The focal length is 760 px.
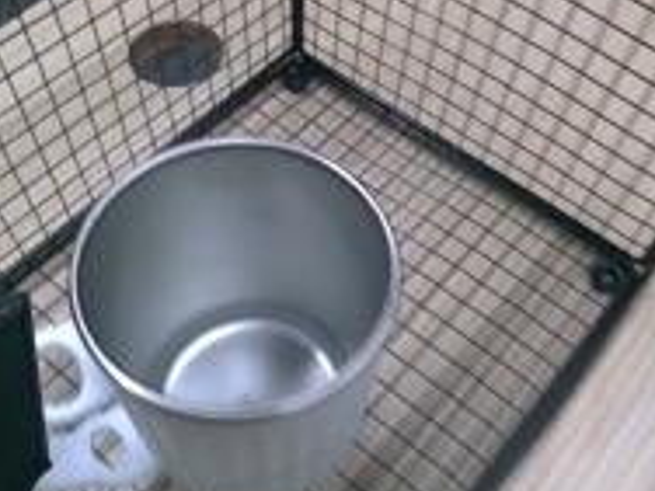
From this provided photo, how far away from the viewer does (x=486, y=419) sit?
0.964ft

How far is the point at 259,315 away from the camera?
0.300m

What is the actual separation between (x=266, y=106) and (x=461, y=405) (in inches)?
6.95

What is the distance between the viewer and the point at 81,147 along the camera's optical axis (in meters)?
0.345

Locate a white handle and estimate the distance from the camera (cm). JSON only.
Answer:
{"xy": [81, 423], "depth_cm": 28.8}

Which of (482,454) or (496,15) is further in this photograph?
(496,15)

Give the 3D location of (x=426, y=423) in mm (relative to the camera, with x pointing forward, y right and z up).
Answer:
(292, 39, -70)

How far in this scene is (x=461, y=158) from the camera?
1.179ft

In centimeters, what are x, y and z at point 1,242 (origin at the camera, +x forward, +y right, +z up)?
(33.5, -14.3, 0.1)

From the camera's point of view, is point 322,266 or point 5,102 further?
point 5,102

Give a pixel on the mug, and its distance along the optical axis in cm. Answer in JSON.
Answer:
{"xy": [238, 325], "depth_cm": 30.1}

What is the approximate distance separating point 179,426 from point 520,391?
149 millimetres

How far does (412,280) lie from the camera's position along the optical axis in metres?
0.328

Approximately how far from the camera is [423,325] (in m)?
0.316

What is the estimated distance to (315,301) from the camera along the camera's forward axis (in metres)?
0.288

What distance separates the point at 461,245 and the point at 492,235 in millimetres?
16

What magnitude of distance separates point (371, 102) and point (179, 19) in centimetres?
12.2

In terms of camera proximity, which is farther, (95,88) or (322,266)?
(95,88)

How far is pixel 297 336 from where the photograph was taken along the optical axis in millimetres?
300
